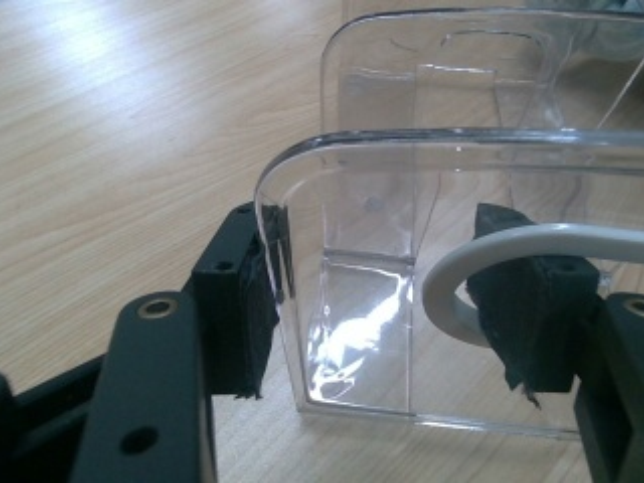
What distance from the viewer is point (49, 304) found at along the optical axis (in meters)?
0.214

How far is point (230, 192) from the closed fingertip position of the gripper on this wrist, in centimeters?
15.9

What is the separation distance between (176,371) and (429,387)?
0.473 ft

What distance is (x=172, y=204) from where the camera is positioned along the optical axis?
0.247 meters

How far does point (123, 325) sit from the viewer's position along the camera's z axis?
0.073m

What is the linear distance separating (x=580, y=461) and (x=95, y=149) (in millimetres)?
300

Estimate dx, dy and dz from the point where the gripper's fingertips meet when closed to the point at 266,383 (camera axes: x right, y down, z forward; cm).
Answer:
(-3.5, 6.5, 8.1)

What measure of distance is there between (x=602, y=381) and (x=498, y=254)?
0.028 m

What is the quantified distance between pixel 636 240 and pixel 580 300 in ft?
0.049

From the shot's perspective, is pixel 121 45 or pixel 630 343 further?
pixel 121 45

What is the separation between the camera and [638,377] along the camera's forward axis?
0.058 metres

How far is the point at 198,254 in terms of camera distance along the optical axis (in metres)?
0.227

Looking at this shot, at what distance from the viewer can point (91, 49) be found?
339mm

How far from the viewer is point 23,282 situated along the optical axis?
22.2cm

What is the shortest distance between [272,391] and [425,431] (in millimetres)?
65

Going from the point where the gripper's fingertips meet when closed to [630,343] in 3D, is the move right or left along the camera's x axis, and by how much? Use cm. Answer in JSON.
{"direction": "right", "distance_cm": 3.6}

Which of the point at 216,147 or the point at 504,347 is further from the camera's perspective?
the point at 216,147

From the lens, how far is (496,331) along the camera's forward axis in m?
0.096

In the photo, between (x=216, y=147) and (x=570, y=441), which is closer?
(x=570, y=441)

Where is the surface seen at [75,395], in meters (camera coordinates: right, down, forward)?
(-0.040, 0.025, 0.073)

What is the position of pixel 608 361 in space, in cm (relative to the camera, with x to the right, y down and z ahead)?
(4.6, 1.9, 6.7)

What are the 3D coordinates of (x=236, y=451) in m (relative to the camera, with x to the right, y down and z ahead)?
(-0.033, 0.083, 0.173)

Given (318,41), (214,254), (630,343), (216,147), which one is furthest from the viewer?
(318,41)

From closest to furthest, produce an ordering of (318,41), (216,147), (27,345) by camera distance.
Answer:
1. (27,345)
2. (216,147)
3. (318,41)

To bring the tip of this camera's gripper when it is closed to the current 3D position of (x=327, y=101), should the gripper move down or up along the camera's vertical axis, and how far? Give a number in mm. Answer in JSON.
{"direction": "up", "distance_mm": 89}

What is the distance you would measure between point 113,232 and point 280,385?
0.409 feet

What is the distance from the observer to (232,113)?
0.291 meters
